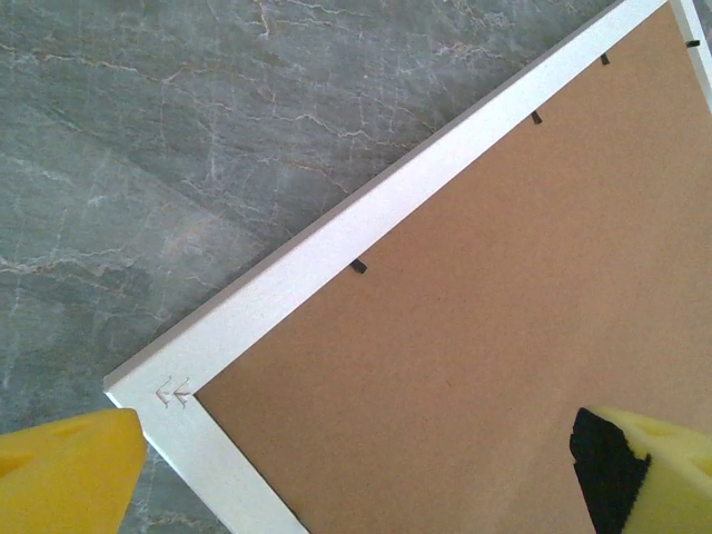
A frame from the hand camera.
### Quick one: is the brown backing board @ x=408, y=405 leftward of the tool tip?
No.

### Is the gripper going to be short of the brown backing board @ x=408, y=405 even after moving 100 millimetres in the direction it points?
No.

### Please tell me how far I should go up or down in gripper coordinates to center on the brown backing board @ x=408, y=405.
71 millimetres down.

